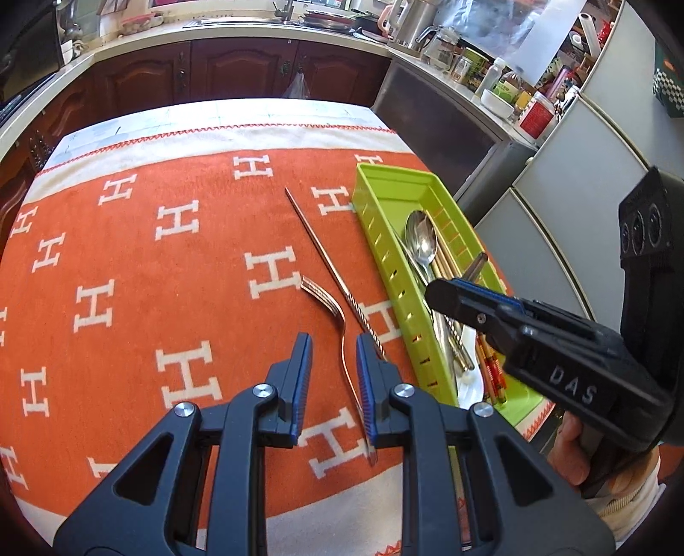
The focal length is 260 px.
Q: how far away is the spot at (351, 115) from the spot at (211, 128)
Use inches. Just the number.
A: 11.0
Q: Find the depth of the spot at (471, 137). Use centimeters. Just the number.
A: 62.4
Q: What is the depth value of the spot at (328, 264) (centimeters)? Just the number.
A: 24.8
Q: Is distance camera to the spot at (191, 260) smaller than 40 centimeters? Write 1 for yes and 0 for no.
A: 1
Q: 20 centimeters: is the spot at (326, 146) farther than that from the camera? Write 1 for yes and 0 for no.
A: 1
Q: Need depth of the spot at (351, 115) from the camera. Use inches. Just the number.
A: 18.3
